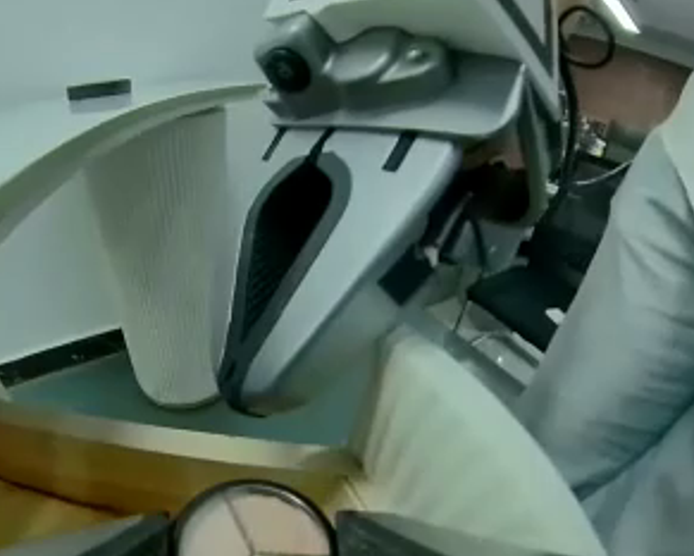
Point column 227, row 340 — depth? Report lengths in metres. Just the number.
0.124
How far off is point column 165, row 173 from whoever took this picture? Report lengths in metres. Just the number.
0.552
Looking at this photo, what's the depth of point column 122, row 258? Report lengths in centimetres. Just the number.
59.4
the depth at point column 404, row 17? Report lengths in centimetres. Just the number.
10.8
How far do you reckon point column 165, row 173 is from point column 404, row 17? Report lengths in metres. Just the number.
0.556
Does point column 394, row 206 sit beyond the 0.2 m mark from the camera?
No.
